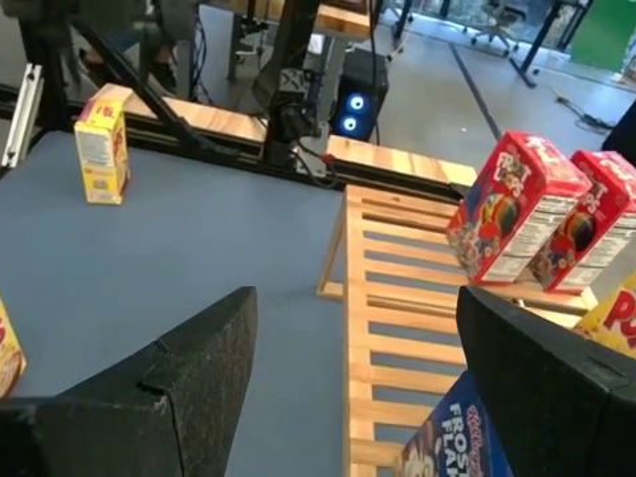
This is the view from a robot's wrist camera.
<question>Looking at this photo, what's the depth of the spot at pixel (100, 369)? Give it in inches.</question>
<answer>Looks like 17.3 inches.</answer>
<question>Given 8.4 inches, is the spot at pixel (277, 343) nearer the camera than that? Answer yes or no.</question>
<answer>no</answer>
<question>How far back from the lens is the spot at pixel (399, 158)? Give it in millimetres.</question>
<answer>That's 874 millimetres.</answer>
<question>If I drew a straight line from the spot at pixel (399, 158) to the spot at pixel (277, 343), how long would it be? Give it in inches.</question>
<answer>About 20.3 inches, straight-line.</answer>
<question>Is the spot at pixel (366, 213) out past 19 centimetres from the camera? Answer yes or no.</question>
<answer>yes</answer>
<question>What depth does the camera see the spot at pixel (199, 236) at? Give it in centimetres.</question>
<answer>Estimated at 59.9 centimetres.</answer>
